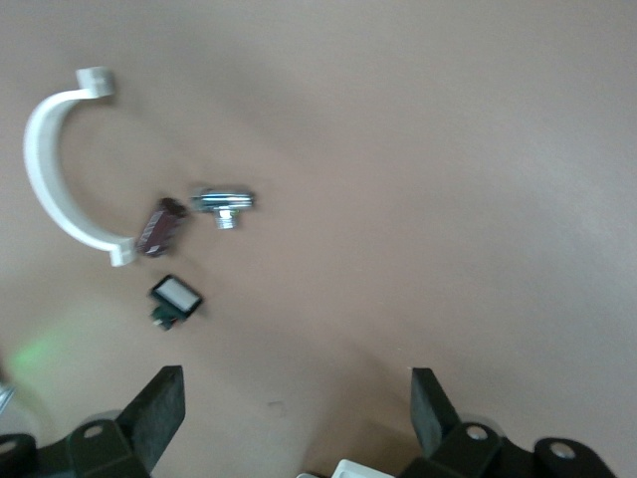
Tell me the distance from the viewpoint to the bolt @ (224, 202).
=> Estimated at 0.369 m.
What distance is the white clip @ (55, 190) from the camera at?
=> Maybe 0.411 m.
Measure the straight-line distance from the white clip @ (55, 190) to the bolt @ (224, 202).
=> 0.198 m
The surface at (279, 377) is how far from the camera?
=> It's roughly 0.460 m from the lens.
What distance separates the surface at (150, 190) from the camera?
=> Looks like 0.400 m.
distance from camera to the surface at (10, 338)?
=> Maybe 0.527 m.
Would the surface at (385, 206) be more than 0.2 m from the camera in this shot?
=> Yes
